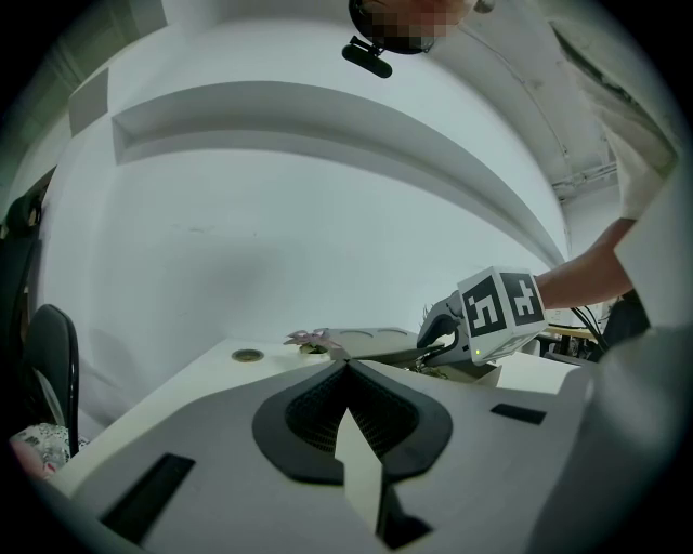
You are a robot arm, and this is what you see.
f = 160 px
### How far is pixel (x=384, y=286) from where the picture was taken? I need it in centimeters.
It's about 50.8 centimeters away.

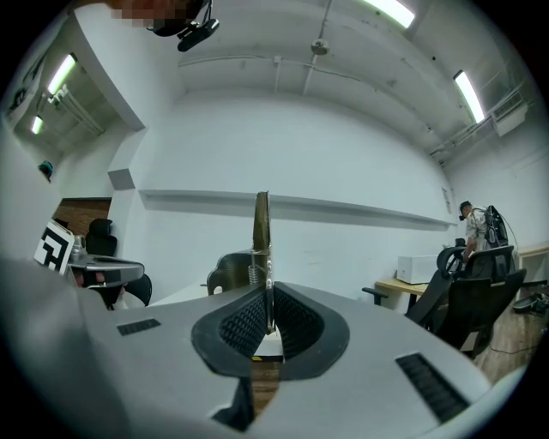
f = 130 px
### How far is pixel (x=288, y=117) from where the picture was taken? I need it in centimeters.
It's about 125.8 centimeters away.

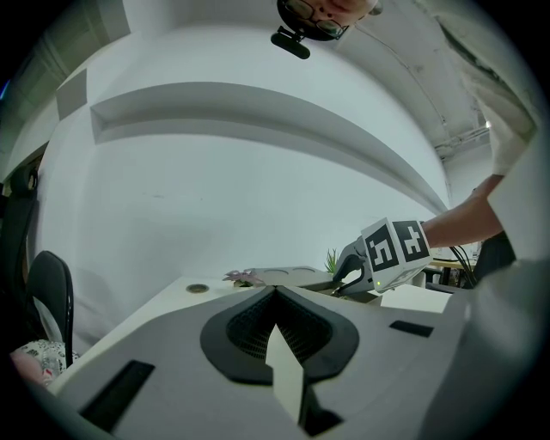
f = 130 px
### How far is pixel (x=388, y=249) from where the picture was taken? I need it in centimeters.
It's about 12.9 centimeters away.

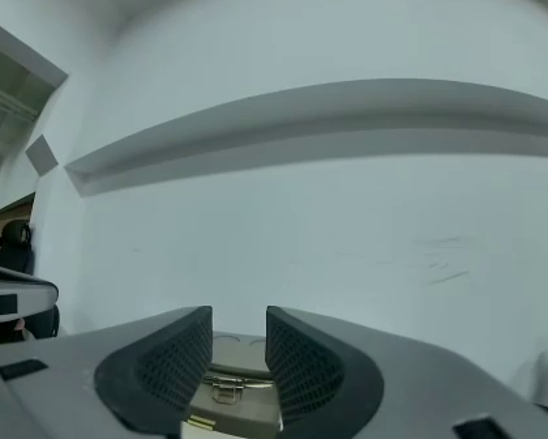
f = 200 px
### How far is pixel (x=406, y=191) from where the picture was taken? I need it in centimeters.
It's about 55.4 centimeters away.

